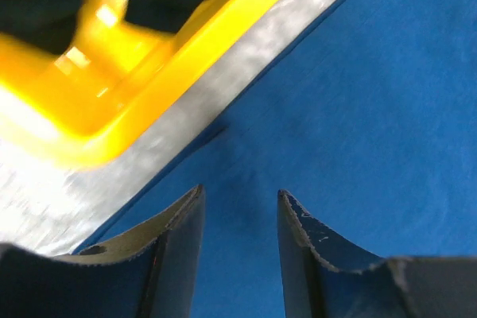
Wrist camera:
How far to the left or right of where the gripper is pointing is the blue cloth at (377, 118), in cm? right by 9.4 cm
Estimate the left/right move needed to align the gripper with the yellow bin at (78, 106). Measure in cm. left by 6.6 cm
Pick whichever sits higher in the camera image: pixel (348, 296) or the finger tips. the finger tips
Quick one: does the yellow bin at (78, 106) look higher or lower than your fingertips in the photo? higher
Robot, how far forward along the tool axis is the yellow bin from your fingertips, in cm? 1.5 cm
